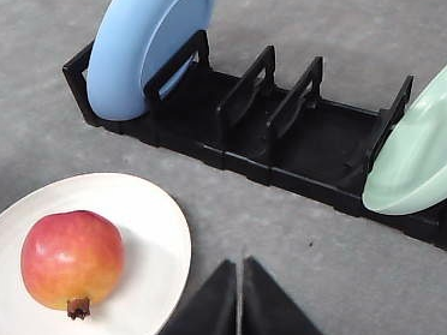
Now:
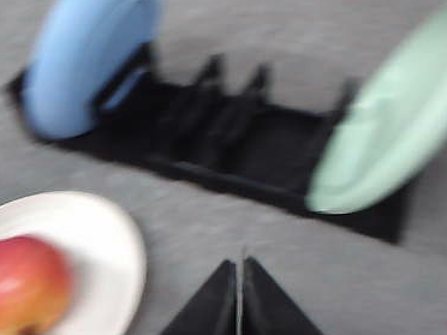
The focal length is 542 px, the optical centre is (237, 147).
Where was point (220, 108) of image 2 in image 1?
[272, 101]
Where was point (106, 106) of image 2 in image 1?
[160, 91]
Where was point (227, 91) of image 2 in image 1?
[280, 84]
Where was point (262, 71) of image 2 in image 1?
[317, 66]
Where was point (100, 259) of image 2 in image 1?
[151, 241]
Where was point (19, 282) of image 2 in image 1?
[74, 256]
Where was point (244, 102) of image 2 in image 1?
[297, 96]
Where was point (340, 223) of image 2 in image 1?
[392, 225]
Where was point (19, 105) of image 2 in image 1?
[75, 86]
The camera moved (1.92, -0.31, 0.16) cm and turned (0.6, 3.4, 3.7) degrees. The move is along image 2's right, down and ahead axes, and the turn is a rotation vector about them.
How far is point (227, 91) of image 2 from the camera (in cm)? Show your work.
Same point in image 1: (280, 84)
Lens distortion: small
Without the rotation = (280, 84) rotated by (-0.6, -3.4, -3.7) degrees = (244, 88)
Shift in x = 244 - 227 = 17 px
Pixels from centre = 244 - 237 = 7 px
Depth = (focal length × move right - pixels from centre × move ahead) / shift = (542 × 1.92 - 7 × 0.16) / 17 = (1040.64 - 1.12) / 17 = 1039.52 / 17 = 61.1 cm
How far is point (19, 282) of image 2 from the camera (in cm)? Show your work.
Same point in image 1: (74, 256)
Lens distortion: small
Without the rotation = (74, 256) rotated by (-0.6, -3.4, -3.7) degrees = (46, 276)
Shift in x = 46 - 19 = 27 px
Pixels from centre = 46 - 237 = -191 px
Depth = (focal length × move right - pixels from centre × move ahead) / shift = (542 × 1.92 - (-191) × 0.16) / 27 = (1040.64 - (-30.56)) / 27 = 1071.2 / 27 = 39.7 cm
